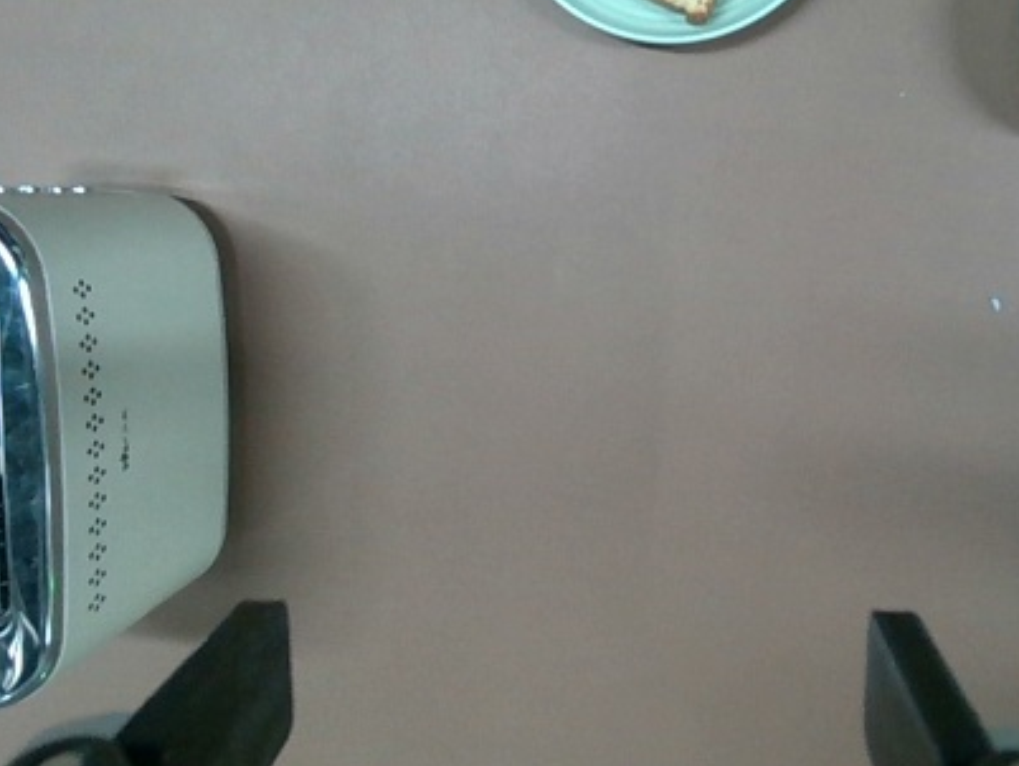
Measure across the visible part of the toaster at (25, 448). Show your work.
True size ~ 25.1 cm
Opposite edges: (25, 186), (25, 693)
Size in the image = 693 - 186 = 507 px
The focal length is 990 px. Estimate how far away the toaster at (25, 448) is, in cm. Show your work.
Depth = focal length * true size / size in the image = 990 * 25.1 / 507 = 49.0 cm
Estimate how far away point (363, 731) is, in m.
0.640
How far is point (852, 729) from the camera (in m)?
0.606
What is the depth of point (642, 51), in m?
0.583
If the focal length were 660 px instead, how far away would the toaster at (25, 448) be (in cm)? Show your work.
Depth = focal length * true size / size in the image = 660 * 25.1 / 507 = 32.7 cm
